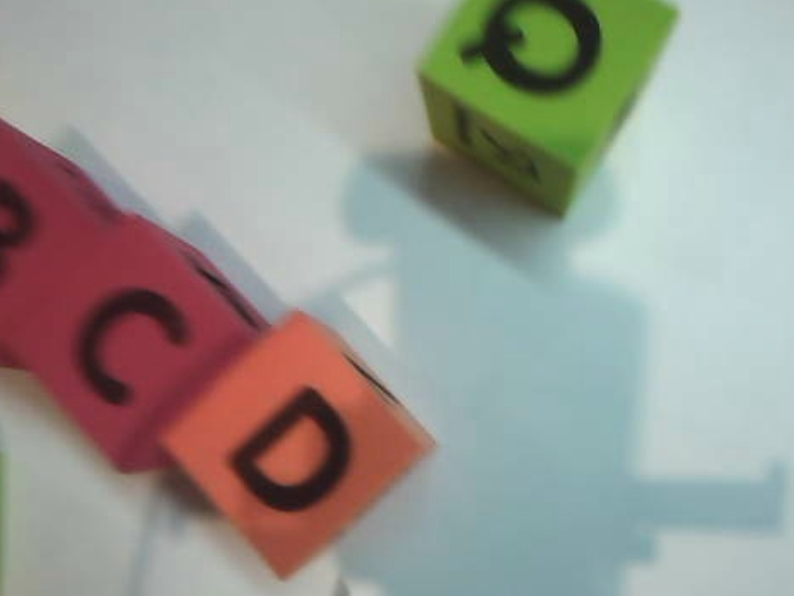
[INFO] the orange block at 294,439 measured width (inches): 2.1
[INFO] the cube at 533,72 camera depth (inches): 8.1
